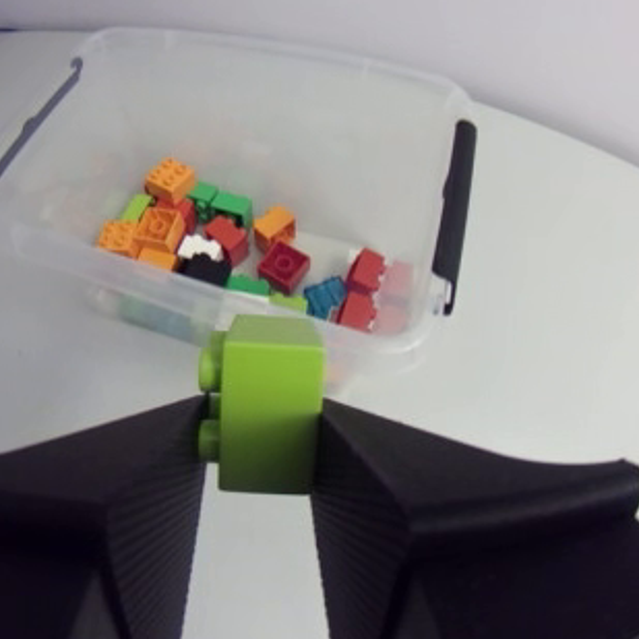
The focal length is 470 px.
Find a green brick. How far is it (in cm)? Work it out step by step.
Position in the image: (261, 360)
Edges: (220, 402), (319, 407)
Size in pixels = sqrt((319 - 220)^2 + (407 - 402)^2) = 99 px
Actual size: about 2.0 cm
Depth = focal length * actual size / size in pixels = 470 * 2.0 / 99 = 9.5 cm
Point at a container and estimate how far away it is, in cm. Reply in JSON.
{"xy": [319, 131], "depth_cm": 31.9}
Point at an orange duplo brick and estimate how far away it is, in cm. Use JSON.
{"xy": [168, 183], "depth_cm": 38.4}
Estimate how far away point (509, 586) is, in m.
0.04
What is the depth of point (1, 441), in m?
0.34
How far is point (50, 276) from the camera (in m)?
0.42
